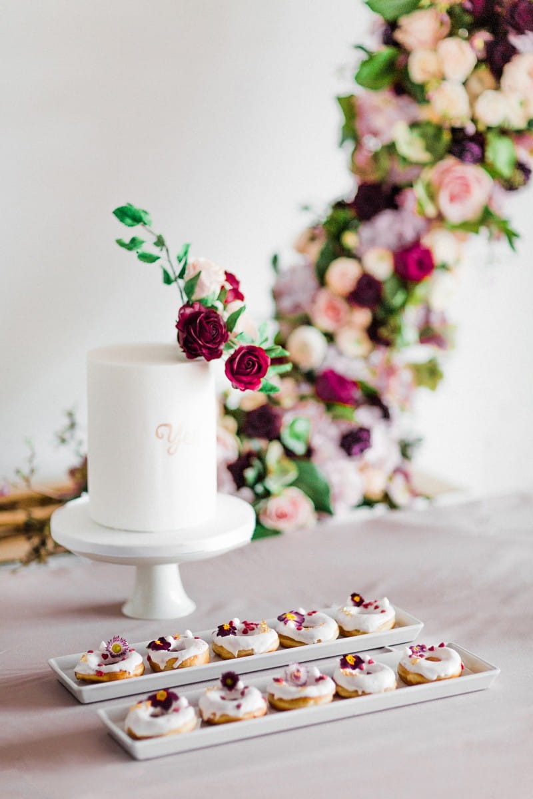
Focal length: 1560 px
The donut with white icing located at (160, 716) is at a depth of 153.6 cm.
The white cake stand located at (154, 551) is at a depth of 174.2 cm.
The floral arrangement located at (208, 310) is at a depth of 177.5 cm.
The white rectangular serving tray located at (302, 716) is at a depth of 157.5 cm.
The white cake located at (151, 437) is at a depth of 176.7 cm.
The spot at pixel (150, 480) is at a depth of 177.5 cm.
